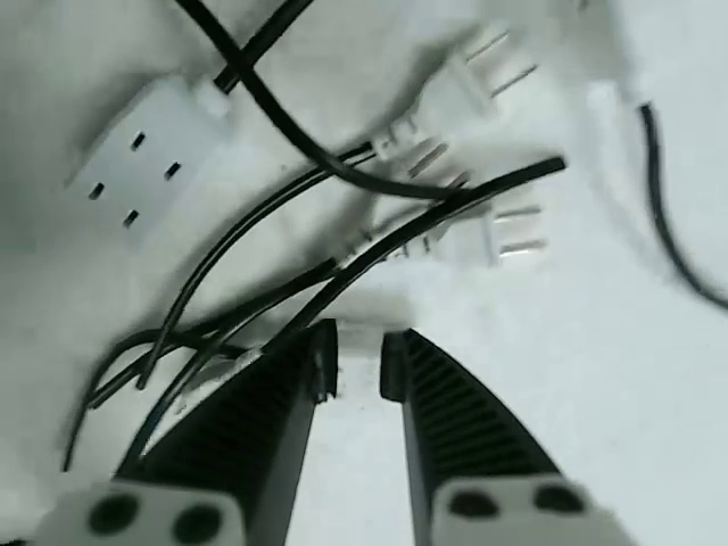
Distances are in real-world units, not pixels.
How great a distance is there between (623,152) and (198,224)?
146 millimetres

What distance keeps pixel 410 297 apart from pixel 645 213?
0.087 m

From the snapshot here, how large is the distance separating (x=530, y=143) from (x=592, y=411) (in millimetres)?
118

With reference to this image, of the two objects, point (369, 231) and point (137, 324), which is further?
point (137, 324)

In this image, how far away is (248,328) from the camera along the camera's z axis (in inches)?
7.90

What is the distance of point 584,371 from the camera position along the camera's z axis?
0.208 metres

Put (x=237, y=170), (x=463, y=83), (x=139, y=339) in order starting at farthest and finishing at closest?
(x=139, y=339) → (x=237, y=170) → (x=463, y=83)

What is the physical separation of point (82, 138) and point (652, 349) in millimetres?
221

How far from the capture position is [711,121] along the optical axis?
0.167 metres

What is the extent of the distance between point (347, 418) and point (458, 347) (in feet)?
0.186

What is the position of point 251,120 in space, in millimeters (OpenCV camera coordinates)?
(-34, -47, 166)

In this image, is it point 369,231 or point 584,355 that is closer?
point 369,231

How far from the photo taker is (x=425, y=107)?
0.515 feet

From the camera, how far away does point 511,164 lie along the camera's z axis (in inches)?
6.79

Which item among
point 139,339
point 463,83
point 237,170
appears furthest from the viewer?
point 139,339

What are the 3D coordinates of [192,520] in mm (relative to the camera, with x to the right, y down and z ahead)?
(-23, 35, 72)

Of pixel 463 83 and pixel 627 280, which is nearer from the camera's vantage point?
pixel 463 83

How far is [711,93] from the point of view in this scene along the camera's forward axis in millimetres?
163

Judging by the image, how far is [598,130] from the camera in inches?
6.61

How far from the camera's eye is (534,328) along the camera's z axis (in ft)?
0.654

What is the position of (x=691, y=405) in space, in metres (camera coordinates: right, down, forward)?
(0.138, 0.058, 0.215)

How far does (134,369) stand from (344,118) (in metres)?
0.123

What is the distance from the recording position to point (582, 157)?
0.172 m
